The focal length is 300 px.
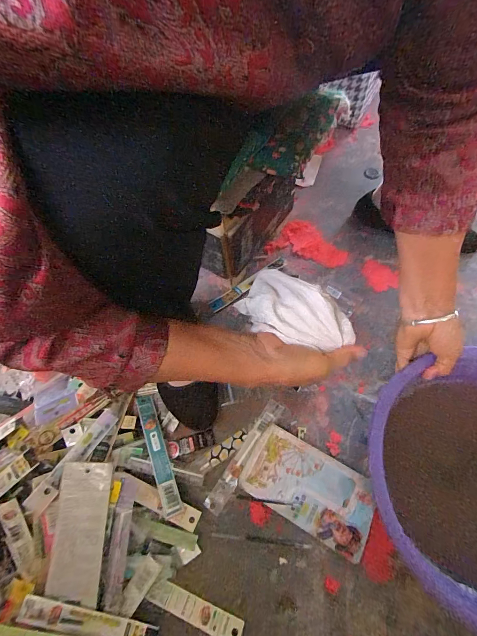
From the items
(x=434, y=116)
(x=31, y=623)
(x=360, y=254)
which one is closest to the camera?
(x=434, y=116)

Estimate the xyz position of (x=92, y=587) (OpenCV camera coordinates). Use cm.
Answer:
(-17.6, 32.5, 36.3)

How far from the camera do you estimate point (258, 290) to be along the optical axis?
332 mm

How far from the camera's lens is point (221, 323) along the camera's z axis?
54.7cm

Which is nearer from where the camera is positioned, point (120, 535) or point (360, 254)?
point (120, 535)

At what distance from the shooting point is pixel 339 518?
406mm

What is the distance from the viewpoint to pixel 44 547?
384mm

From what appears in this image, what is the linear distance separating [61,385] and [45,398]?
28 mm

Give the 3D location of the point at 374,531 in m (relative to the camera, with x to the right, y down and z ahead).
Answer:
(0.180, 0.283, 0.398)

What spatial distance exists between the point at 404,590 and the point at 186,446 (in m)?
0.329

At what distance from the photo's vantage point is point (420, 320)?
1.138 feet

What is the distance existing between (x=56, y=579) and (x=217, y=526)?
7.84 inches

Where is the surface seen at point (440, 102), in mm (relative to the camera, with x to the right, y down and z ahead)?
(156, -166, 231)

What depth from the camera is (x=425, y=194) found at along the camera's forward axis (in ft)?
0.912

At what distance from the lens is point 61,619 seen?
0.351 meters

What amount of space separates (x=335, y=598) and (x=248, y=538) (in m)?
0.123

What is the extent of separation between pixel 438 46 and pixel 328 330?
0.741 feet

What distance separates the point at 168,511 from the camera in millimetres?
396

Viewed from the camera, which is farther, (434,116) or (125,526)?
(125,526)

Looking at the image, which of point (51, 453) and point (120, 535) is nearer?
point (120, 535)

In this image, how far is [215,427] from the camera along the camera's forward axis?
0.463 metres

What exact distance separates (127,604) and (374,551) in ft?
1.031

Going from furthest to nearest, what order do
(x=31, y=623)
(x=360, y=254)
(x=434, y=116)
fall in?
(x=360, y=254)
(x=31, y=623)
(x=434, y=116)
